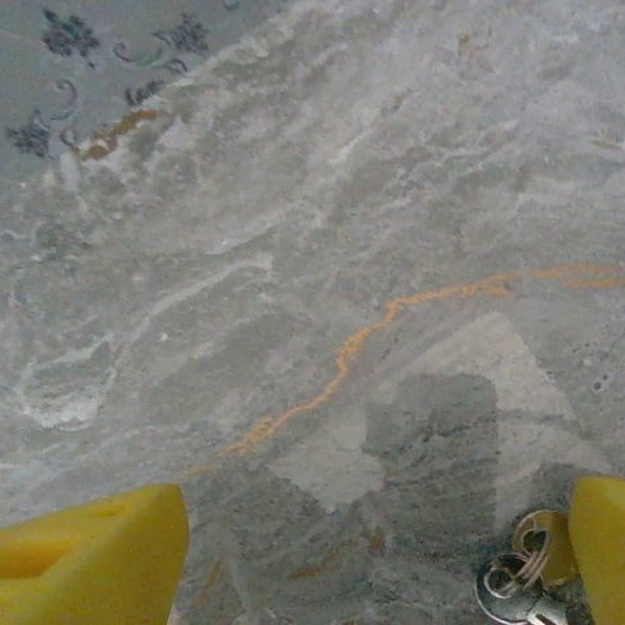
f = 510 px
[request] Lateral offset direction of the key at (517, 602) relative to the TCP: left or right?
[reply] Right
